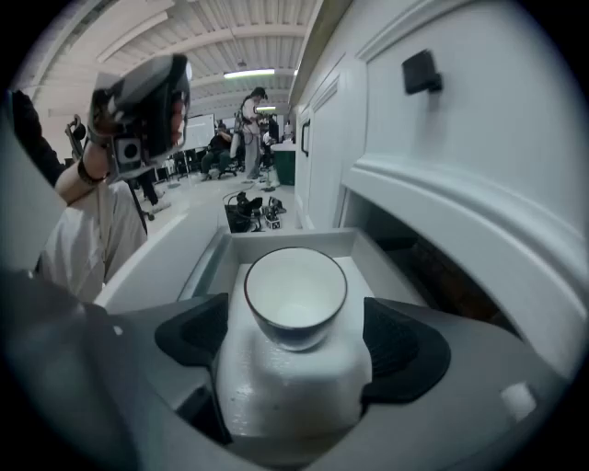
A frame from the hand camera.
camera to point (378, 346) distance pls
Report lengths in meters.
0.054 meters
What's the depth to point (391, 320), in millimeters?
46 millimeters
